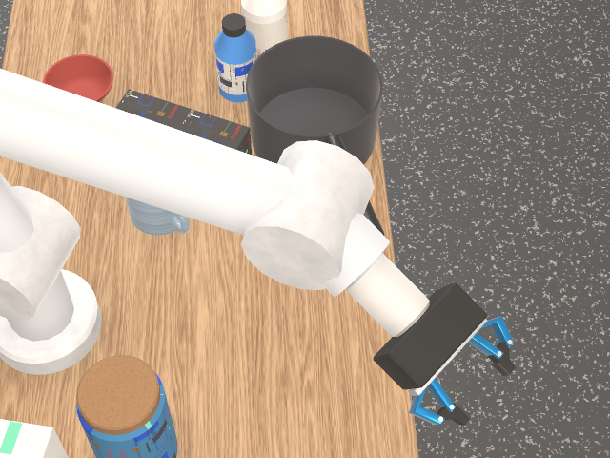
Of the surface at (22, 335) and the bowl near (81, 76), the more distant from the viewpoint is the bowl near (81, 76).
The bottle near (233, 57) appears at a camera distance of 1.3 meters.
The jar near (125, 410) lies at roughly 0.9 meters from the camera.
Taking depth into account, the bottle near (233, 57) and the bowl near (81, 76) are 0.2 meters apart.
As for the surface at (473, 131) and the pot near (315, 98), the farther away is the surface at (473, 131).
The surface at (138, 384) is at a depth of 0.9 meters.
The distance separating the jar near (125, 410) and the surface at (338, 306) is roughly 0.3 meters.
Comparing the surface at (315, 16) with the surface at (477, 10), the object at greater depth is the surface at (477, 10).
